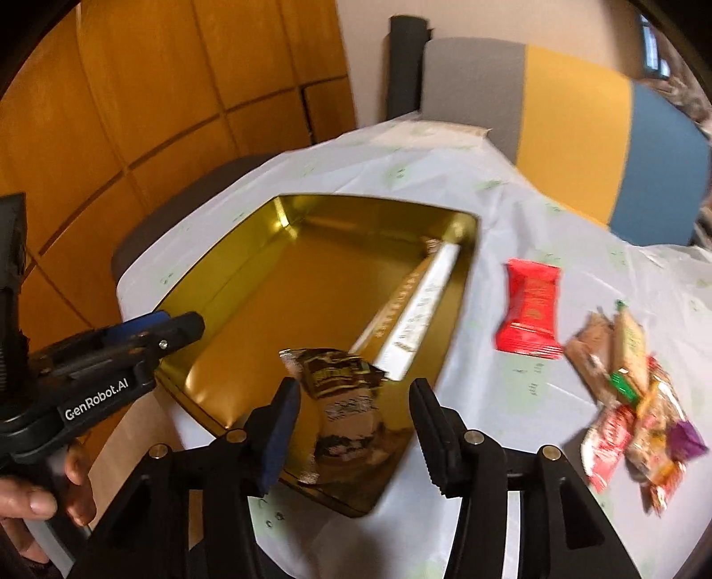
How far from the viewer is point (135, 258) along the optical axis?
44.6cm

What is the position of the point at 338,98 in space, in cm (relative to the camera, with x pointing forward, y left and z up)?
(106.7, 7.6, 106.5)

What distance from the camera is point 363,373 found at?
184mm

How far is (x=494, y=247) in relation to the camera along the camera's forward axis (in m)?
0.277

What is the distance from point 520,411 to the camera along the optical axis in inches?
6.62

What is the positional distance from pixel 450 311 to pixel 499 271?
0.084 m

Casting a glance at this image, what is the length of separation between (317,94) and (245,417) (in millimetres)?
1317

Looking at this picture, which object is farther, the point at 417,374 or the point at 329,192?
the point at 329,192

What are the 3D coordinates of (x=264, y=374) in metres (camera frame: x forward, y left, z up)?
(0.228, 0.078, -0.056)

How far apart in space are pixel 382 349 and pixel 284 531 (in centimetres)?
15.7

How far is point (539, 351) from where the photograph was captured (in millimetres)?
190

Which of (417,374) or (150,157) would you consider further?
(150,157)

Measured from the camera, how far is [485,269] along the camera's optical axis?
260mm

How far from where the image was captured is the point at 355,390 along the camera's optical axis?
0.168 m

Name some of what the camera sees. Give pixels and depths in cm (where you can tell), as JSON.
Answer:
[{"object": "brown snack packet", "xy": [343, 392], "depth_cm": 16.8}, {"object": "loose snacks", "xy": [632, 383]}, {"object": "gold tin", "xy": [249, 285], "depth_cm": 30.9}]

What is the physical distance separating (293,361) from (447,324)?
131mm

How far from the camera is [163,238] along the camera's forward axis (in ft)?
1.508

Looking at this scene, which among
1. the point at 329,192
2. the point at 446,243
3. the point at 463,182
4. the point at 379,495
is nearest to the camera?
the point at 379,495
